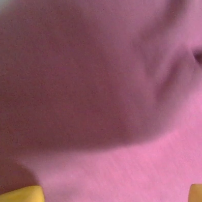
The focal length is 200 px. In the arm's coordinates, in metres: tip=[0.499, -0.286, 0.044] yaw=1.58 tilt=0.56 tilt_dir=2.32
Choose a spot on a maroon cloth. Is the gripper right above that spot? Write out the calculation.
Maroon cloth: pixel (141, 167)
Spot straight below the gripper: (101, 179)
Gap right in the image ≈ 0.027 m
Gap up in the image ≈ 0.004 m
Image right, in the arm's axes = (cos(yaw), sin(yaw)) = (cos(1.58), sin(1.58)) = (-0.009, 1.000)
Image up, in the arm's axes = (-sin(yaw), cos(yaw)) = (-1.000, -0.009)
Move = gap right × image right + gap up × image up = 0.027 × (-0.009, 1.000) + 0.004 × (-1.000, -0.009) = (-0.004, 0.027) m
New position = tip + move = (0.499, -0.286) + (-0.004, 0.027) = (0.495, -0.259) m
Distance to move = √((-0.004)² + 0.027²) = 0.027 m
Lined up (within 0.02 m)? 0.027 ≥ 0.02, so no
